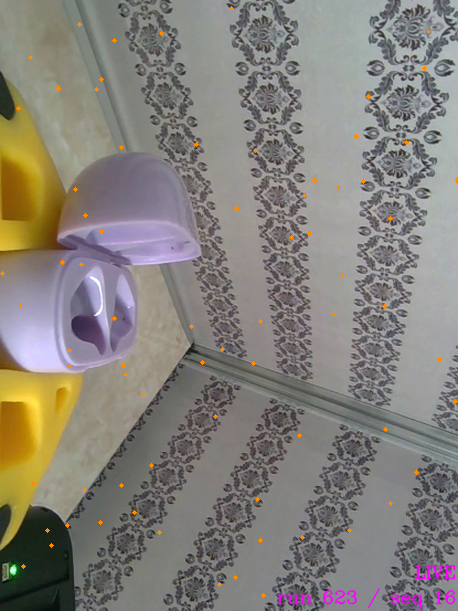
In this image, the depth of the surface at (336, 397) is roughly 77.1 cm.
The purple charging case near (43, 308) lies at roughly 6.1 cm from the camera.
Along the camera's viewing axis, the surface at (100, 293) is 7.5 cm out.
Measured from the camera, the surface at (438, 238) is 47.2 cm away.
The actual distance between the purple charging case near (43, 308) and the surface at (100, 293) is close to 1.5 cm.
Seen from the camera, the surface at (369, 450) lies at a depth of 71.9 cm.
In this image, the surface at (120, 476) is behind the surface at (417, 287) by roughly 22.5 cm.
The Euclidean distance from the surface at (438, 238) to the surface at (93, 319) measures 47.3 cm.
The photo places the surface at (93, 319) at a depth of 7.7 cm.
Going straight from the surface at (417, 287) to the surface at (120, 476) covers 57.5 cm.
